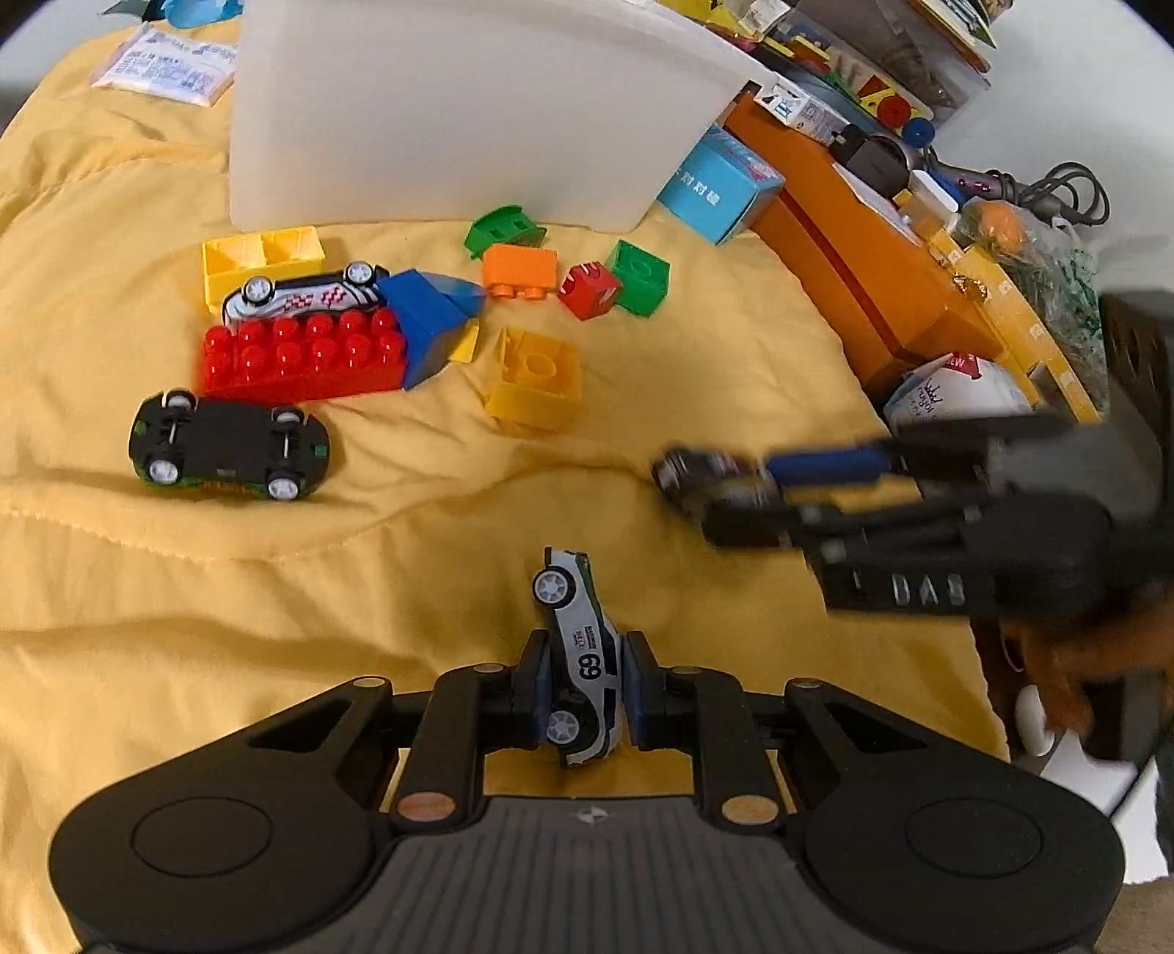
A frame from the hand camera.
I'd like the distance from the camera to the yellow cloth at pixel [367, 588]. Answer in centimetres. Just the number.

15.2

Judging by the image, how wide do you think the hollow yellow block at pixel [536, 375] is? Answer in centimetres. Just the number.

3.1

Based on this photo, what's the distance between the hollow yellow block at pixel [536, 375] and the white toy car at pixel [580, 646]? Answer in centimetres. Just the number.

10.2

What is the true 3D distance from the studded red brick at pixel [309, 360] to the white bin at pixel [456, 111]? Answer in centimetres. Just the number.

13.0

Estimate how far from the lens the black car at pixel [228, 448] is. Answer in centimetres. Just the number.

13.7

